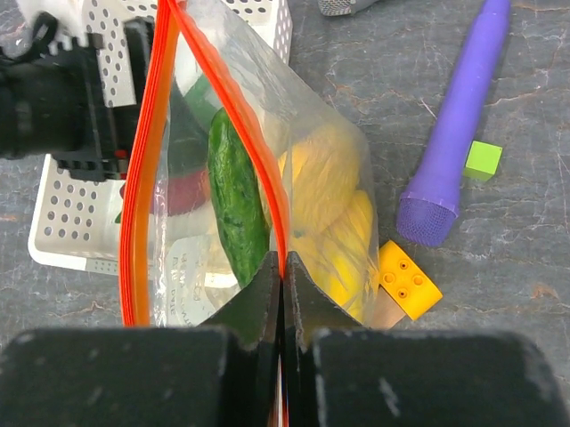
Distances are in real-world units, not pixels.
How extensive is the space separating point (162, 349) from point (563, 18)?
456 millimetres

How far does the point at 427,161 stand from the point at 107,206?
0.34m

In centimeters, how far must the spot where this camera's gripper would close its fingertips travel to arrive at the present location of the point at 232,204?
4.0

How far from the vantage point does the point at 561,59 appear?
344 mm

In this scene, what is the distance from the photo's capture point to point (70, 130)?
241 millimetres

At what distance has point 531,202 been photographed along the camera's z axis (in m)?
0.33

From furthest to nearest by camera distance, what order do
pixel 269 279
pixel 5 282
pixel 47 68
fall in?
pixel 5 282
pixel 47 68
pixel 269 279

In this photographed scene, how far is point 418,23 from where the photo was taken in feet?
1.25

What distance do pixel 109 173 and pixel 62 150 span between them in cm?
3.2

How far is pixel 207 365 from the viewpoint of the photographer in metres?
0.03

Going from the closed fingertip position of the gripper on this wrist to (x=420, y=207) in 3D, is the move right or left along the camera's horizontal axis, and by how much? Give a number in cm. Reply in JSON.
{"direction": "right", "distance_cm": 11.0}

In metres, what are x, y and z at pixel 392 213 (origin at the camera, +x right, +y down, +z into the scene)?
(0.099, 0.000, 0.356)

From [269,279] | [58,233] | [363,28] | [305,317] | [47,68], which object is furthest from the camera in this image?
[363,28]

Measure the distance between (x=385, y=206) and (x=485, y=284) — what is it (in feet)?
0.35

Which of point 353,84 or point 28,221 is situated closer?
point 353,84

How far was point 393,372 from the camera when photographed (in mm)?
32

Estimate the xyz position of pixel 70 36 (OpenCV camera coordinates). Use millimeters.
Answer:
(-134, -111, 240)

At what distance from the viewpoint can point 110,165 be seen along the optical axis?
254 millimetres

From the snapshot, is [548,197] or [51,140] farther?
[548,197]

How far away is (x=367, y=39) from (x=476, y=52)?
0.11m

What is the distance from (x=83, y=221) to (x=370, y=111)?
0.31 metres

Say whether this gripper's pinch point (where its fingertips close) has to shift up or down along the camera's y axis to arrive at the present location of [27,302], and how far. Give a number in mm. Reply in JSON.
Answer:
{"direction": "down", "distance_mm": 84}

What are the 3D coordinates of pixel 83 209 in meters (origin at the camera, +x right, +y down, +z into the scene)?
(-0.208, -0.004, 0.396)

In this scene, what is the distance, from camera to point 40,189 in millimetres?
349

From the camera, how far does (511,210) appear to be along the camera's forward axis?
333 mm

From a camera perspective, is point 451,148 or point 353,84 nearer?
point 451,148

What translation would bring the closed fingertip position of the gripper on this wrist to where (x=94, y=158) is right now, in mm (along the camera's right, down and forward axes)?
(-125, -54, 105)
